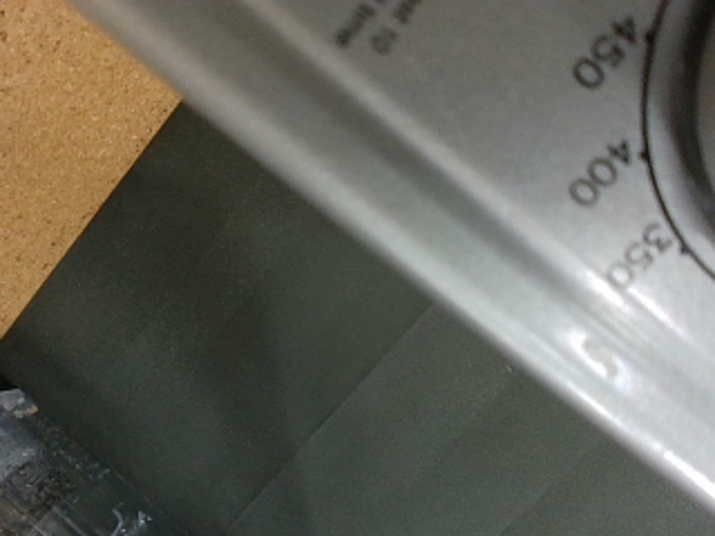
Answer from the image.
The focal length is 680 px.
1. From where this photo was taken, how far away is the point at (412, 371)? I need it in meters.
Close to 0.418 meters.
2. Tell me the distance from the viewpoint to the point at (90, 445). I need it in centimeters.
Looks like 46.5 centimeters.
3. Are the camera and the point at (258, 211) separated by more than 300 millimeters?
Yes.
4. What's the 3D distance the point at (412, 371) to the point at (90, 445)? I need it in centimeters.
Roughly 22.7 centimeters in a straight line.
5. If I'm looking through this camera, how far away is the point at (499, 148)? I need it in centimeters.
I'd estimate 5.8 centimeters.
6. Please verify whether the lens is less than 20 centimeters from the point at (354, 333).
No.
